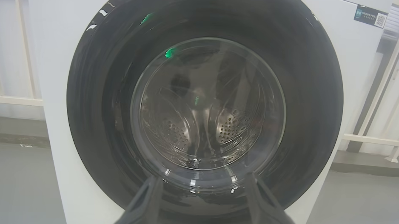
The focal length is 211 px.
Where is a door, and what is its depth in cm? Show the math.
Pixel: (302, 121)
Endpoints: (68, 114), (341, 114)
Span in pixels = 341 - 68 = 273 px
Physical span ~ 46.3 cm
Distance = focal length * physical span / span in pixels = 211 * 46.3 / 273 = 35.8 cm
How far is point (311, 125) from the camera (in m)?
0.379
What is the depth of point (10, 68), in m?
0.997
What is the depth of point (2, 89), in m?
1.036
